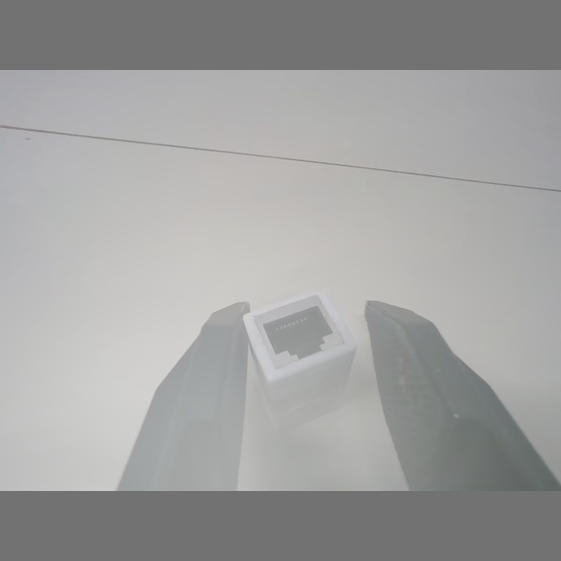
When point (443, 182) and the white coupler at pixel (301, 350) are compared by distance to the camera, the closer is the white coupler at pixel (301, 350).
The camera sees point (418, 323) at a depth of 0.080 metres.
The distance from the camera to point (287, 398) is 0.081 metres.
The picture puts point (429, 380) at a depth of 0.066 metres.
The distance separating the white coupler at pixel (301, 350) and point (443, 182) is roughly 0.115 metres.
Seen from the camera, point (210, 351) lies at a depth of 0.075 metres.
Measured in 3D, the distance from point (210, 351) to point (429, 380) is 0.045 metres.
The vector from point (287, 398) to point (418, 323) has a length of 0.035 metres.
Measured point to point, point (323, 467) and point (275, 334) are 0.036 metres apart.
